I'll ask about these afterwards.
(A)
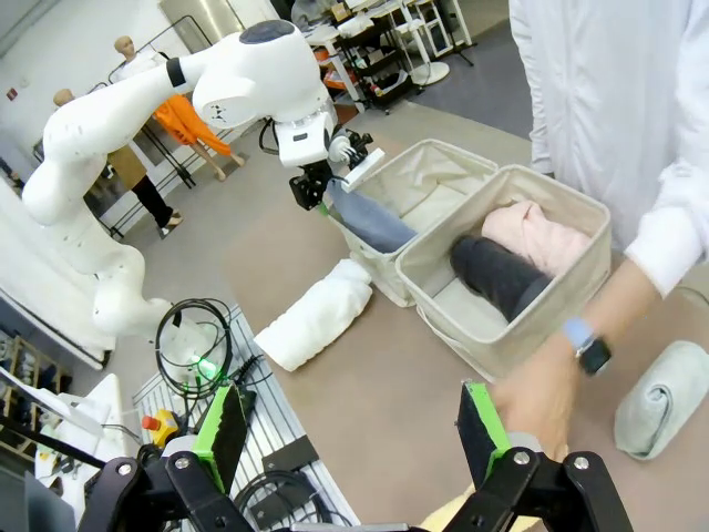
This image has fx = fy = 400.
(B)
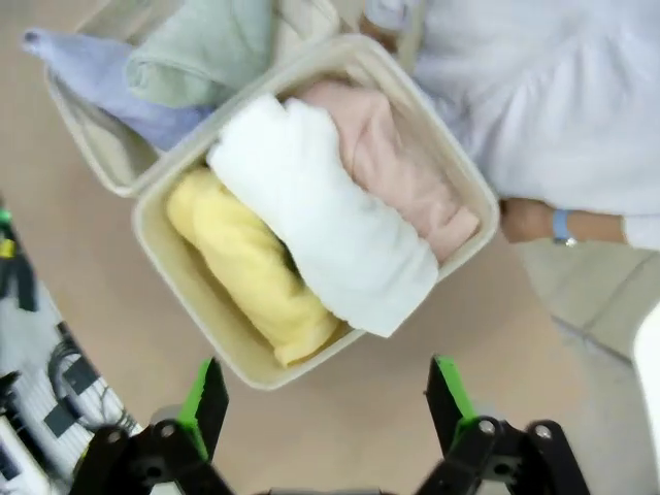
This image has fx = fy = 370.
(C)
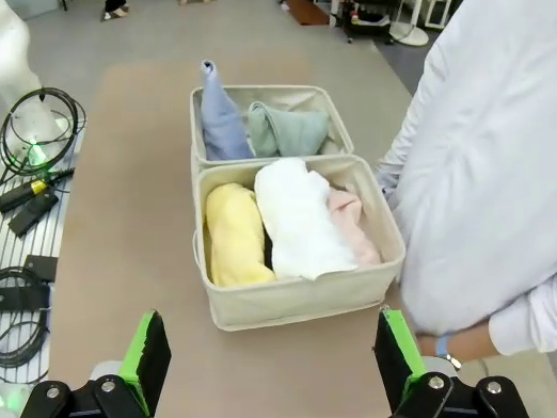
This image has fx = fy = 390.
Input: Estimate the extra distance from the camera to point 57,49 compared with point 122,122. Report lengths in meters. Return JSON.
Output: {"result_m": 1.99}
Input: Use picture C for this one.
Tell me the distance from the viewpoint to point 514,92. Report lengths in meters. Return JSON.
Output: {"result_m": 0.37}
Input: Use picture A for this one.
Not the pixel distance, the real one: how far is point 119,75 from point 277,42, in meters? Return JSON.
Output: {"result_m": 3.87}
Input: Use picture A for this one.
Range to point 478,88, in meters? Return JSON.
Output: {"result_m": 2.79}
